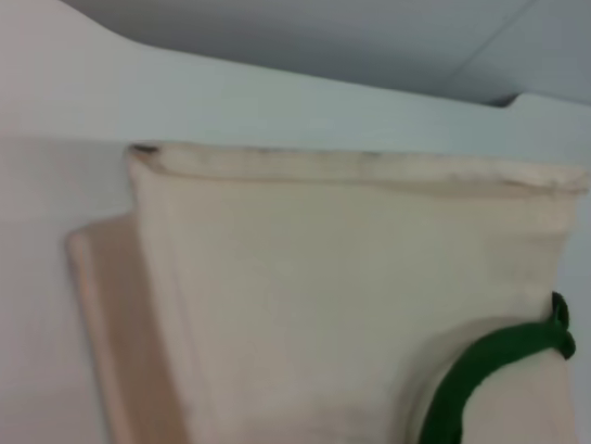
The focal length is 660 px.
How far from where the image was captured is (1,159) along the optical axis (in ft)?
0.855

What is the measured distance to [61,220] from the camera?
26.1 cm

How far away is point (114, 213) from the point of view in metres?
0.275

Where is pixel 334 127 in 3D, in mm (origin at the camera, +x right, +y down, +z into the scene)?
(23, -55, 385)

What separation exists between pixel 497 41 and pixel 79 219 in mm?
333

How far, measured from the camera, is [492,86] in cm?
52.5

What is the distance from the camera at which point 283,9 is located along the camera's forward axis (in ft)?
1.225

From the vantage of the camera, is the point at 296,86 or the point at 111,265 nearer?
the point at 111,265

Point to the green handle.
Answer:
(473, 379)

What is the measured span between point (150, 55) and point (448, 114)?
0.217 m

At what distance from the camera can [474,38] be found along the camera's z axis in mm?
457

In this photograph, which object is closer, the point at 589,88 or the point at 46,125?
the point at 46,125

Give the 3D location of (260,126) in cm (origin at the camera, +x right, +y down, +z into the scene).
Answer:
(-1.9, -5.1, 35.3)

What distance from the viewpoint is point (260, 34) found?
38.4cm

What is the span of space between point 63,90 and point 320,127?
0.144m

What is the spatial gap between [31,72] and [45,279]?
0.330ft

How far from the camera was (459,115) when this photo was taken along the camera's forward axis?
1.528ft

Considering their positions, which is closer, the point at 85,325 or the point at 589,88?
the point at 85,325
